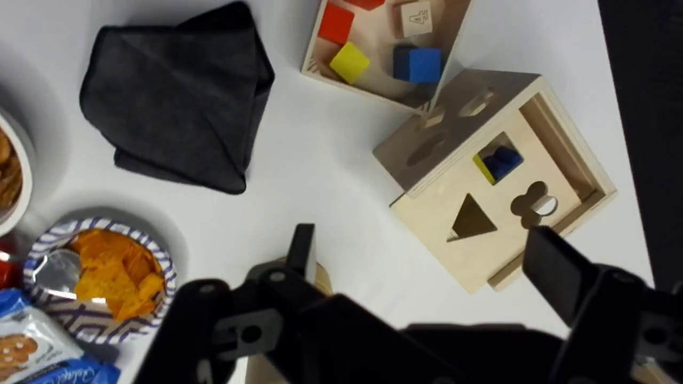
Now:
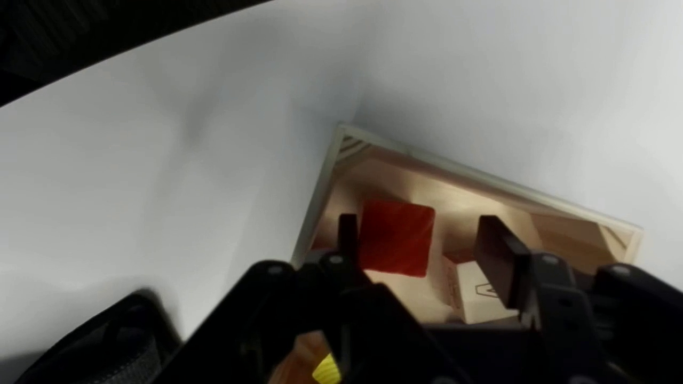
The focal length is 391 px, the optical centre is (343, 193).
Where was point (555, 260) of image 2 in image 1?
on the gripper
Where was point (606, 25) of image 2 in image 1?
out of view
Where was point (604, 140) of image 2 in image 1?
out of view
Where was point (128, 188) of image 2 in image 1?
out of view
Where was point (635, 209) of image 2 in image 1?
[507, 26]
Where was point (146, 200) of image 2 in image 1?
out of view
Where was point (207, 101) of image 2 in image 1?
out of view
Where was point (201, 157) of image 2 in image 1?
out of view
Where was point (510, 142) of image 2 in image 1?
out of view
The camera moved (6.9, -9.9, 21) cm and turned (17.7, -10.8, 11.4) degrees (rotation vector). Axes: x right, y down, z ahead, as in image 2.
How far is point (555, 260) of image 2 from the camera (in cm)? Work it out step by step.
Match in image 1: it moves with the camera, so can't triangulate
Depth by eye: about 12.4 cm
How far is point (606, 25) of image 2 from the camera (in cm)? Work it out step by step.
Match in image 1: out of view, so can't triangulate
Depth by eye: about 22.0 cm
